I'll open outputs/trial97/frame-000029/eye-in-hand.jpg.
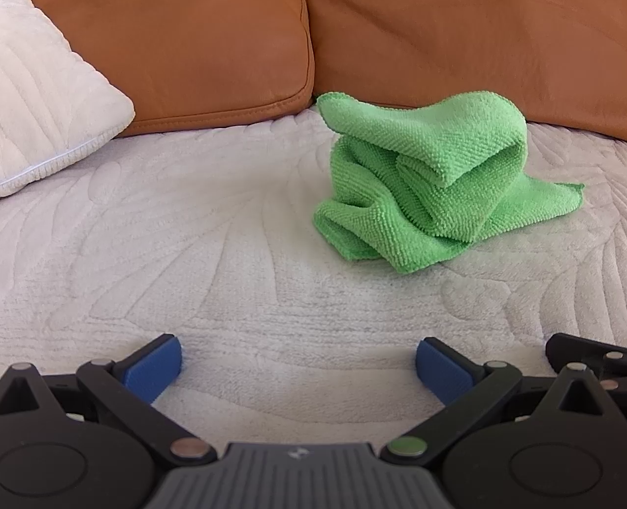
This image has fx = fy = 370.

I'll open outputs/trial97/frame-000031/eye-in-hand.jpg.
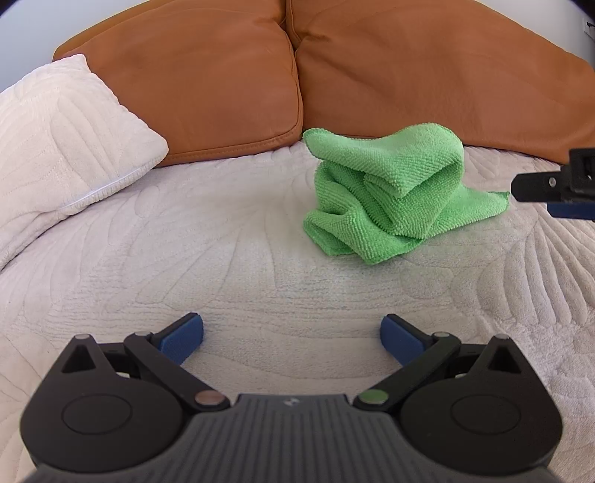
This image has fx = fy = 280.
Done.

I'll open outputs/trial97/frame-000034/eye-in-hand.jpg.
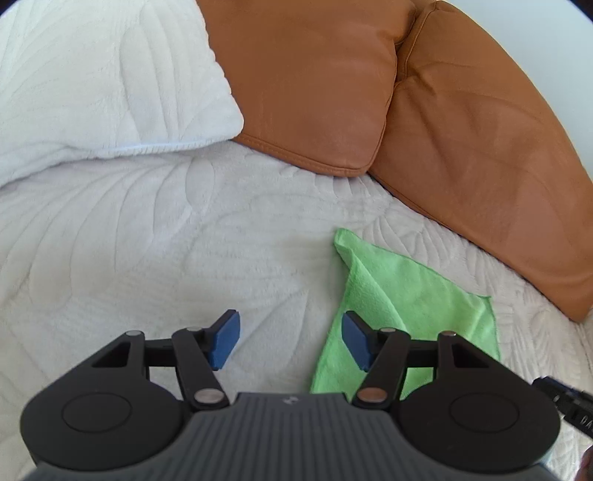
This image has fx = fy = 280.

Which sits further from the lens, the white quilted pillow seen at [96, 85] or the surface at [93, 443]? The white quilted pillow seen at [96, 85].
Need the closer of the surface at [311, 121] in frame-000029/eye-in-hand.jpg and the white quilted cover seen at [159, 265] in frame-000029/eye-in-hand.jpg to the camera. The white quilted cover seen at [159, 265] in frame-000029/eye-in-hand.jpg.
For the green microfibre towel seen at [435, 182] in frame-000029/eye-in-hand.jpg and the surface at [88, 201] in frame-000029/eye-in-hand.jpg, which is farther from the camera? The surface at [88, 201] in frame-000029/eye-in-hand.jpg.
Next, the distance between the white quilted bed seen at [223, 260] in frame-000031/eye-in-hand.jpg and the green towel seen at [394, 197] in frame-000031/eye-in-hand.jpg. Roughly 4.6 in.
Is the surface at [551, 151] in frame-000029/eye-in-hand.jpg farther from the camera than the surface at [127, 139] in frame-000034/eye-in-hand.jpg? Yes.
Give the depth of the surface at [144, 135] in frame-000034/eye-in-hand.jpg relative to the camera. Roughly 7.9 in.
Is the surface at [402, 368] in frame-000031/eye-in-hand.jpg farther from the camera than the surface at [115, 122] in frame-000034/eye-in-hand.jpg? No.
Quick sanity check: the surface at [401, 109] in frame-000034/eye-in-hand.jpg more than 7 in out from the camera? Yes.
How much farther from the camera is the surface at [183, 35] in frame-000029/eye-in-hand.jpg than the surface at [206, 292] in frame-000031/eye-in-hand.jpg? 6.2 in.
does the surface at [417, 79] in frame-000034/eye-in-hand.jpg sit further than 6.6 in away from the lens Yes.
